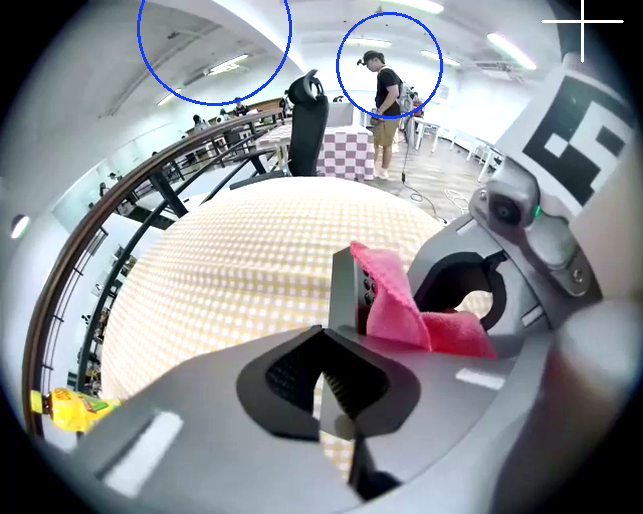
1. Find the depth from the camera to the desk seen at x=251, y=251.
about 29.3 cm
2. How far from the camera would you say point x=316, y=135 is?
about 65.4 cm
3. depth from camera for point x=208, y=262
about 28.5 cm
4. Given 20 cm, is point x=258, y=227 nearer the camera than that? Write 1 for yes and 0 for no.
0
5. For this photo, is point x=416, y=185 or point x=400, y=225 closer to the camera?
point x=400, y=225
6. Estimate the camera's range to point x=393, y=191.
about 186.0 cm
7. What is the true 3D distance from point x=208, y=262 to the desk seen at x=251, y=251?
about 10.6 cm
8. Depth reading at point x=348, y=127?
about 116.8 cm
